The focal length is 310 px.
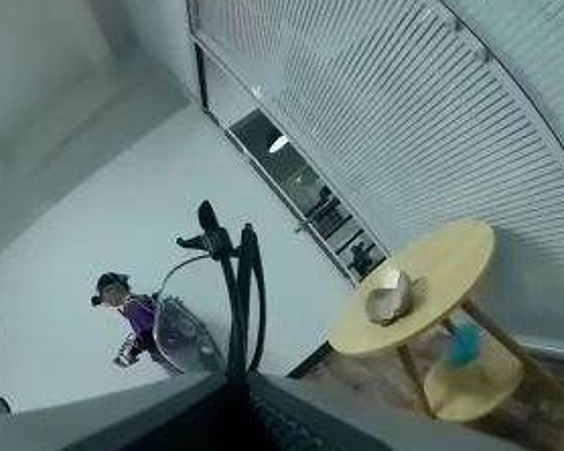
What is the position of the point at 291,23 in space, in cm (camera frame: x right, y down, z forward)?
(5.6, -80.4, 110.1)

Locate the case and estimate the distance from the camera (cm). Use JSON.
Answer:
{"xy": [390, 301], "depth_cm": 82.5}

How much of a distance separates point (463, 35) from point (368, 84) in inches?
16.20

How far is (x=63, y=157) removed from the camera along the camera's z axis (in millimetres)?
2484

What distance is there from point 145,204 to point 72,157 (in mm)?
931

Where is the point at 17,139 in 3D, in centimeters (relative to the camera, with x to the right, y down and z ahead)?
(-273.5, -91.9, 243.1)

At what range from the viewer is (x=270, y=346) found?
2514mm

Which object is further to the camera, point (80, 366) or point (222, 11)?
point (80, 366)

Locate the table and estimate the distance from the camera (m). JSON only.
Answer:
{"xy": [437, 265], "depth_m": 0.896}

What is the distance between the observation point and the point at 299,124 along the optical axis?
1608 millimetres

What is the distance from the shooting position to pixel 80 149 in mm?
2518

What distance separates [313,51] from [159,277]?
2.116m

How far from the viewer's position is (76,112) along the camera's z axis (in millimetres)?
2563

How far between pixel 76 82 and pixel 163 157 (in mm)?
1318

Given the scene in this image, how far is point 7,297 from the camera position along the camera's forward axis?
220.6cm

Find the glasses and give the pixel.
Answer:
(187,336)

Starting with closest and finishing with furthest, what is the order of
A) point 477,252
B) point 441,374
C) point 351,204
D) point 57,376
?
point 477,252
point 441,374
point 351,204
point 57,376

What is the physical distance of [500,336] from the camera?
0.835 meters

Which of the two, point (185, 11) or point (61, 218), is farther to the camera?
point (61, 218)

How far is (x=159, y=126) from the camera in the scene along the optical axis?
2.644 meters
